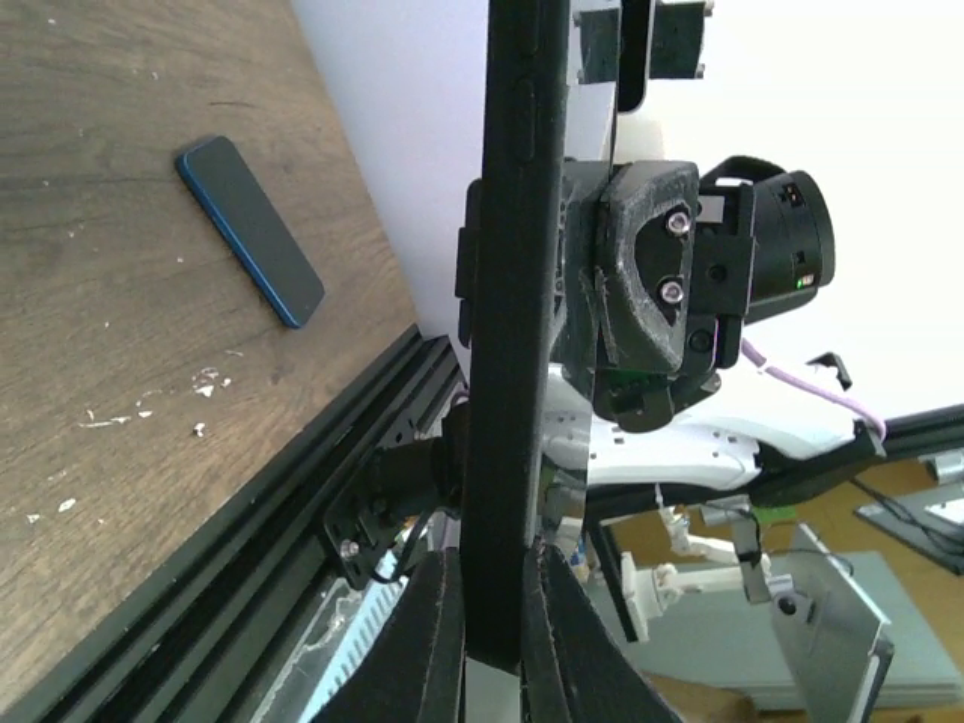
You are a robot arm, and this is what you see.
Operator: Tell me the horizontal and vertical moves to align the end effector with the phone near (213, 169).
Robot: 7.8 inches left, 0.9 inches up
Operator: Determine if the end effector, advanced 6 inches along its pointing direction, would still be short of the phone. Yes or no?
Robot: yes
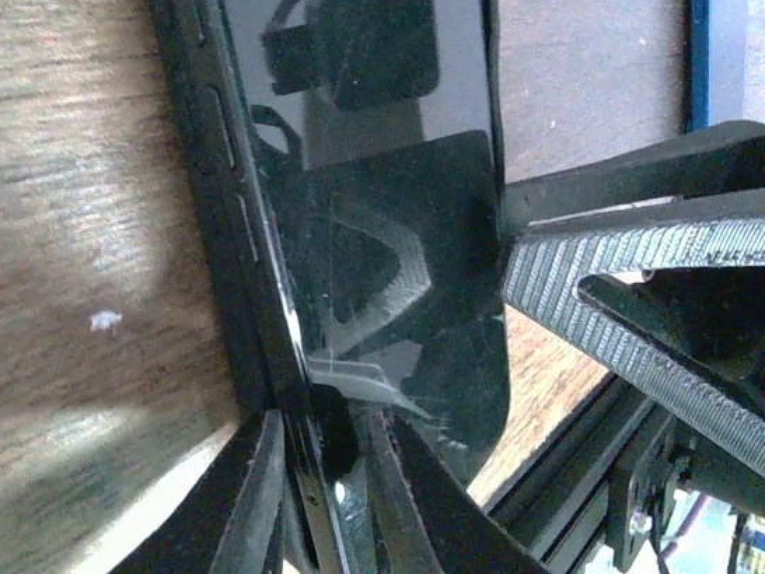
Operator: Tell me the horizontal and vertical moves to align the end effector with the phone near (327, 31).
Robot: 0.0 inches right, 2.6 inches up
